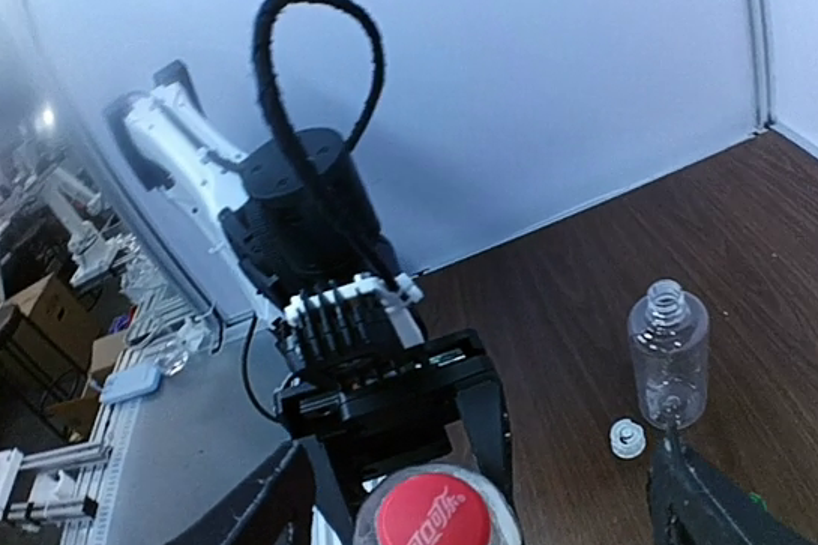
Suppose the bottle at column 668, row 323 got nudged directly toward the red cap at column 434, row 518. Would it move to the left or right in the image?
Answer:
Left.
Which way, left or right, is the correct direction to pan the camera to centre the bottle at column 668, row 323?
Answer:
Right.
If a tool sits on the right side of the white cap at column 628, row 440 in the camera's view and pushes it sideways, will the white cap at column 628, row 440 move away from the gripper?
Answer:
No.
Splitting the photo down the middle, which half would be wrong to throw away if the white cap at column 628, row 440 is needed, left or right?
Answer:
Right.
